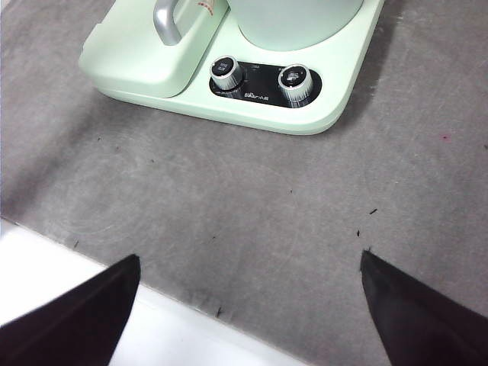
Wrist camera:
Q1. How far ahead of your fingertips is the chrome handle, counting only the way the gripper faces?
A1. 12.6 inches.

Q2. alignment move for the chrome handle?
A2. 3.6 inches left and 3.5 inches up in the tool frame.

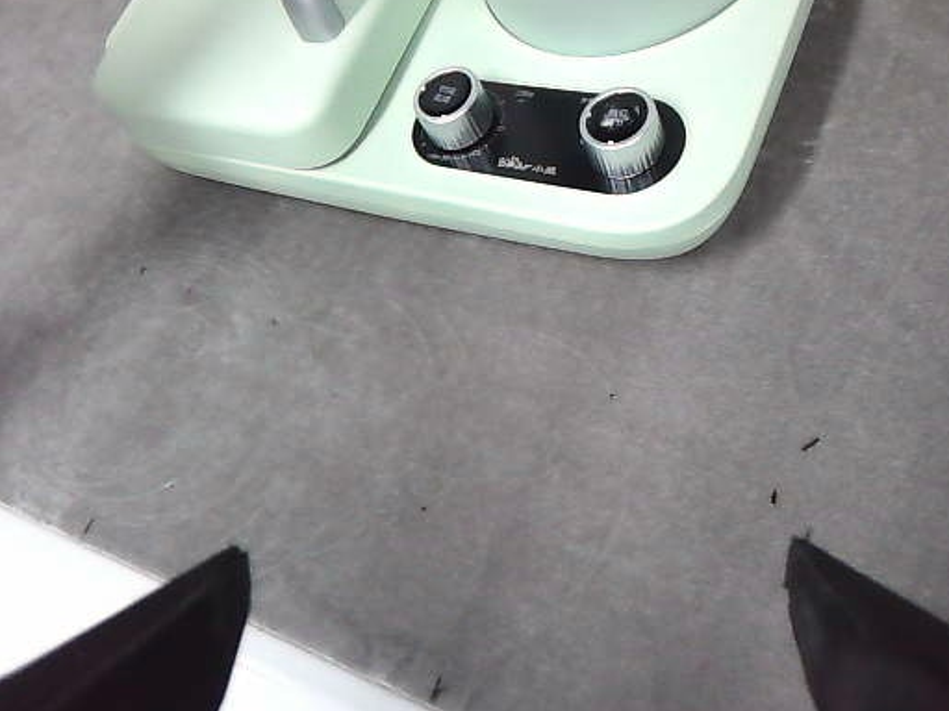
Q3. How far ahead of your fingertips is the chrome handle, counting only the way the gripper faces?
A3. 12.5 inches.

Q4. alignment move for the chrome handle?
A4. 3.8 inches left and 3.5 inches up in the tool frame.

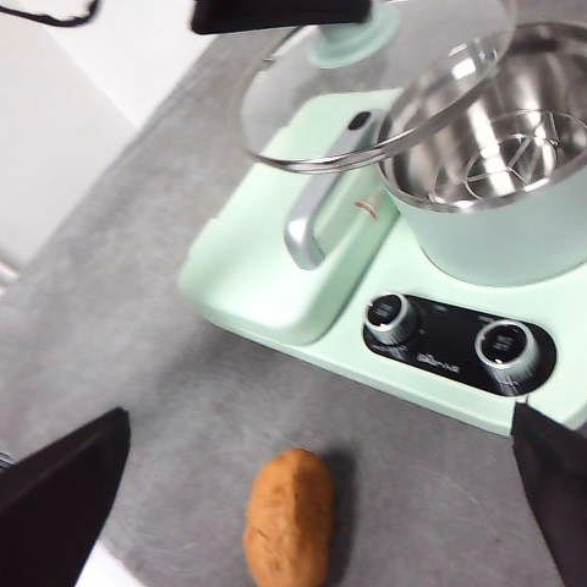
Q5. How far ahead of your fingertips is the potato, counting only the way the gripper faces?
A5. 6.6 inches.

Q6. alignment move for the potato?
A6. 0.8 inches left and 7.8 inches down in the tool frame.

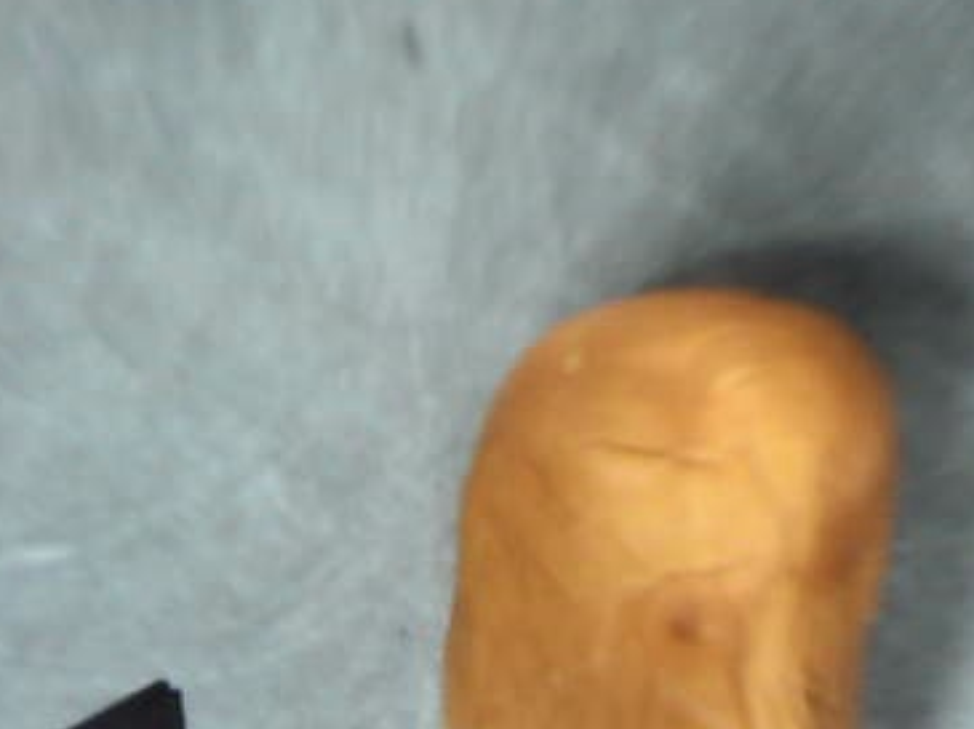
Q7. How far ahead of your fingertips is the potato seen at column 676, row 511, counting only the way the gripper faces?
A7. 0.2 inches.

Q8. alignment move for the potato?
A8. 0.3 inches right and 0.8 inches up in the tool frame.

